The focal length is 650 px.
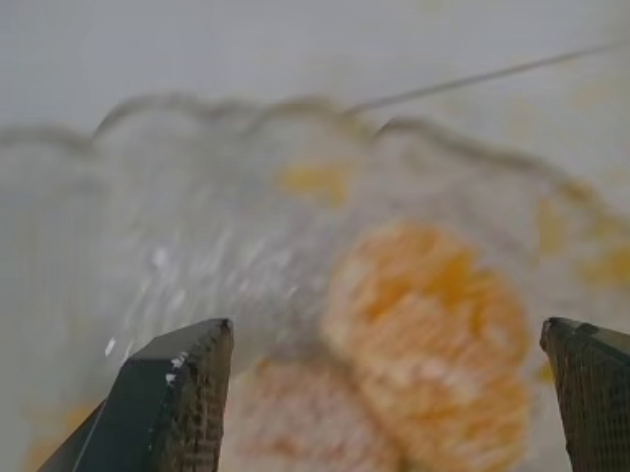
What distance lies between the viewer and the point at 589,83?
0.734 ft

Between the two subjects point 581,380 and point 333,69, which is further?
point 333,69

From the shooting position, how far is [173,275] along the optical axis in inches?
8.14

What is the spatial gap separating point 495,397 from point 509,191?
7.1cm

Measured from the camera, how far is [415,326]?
172 mm

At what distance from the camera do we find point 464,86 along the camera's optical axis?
8.88 inches

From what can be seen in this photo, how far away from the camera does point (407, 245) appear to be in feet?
0.590

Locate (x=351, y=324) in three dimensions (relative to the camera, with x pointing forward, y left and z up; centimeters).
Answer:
(17.6, -1.0, -2.4)

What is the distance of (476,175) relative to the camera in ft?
0.689

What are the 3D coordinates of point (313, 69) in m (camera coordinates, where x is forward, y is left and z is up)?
(0.232, 0.000, 0.058)

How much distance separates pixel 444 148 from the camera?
0.215m

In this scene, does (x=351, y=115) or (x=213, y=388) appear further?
(x=351, y=115)

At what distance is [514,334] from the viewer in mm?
172

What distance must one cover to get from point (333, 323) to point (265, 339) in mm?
29

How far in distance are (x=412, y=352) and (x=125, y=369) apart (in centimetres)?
10.7

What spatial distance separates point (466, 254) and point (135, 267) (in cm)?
10.3

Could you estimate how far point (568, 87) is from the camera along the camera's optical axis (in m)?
0.223

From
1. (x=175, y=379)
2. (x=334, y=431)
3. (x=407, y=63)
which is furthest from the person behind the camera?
(x=407, y=63)

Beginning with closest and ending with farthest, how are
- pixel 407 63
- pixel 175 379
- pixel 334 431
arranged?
1. pixel 175 379
2. pixel 334 431
3. pixel 407 63

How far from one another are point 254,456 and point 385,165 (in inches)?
3.96

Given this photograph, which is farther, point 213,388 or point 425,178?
point 425,178

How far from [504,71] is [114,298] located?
151mm

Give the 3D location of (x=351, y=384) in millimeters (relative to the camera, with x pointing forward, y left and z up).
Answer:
(175, -10, -40)
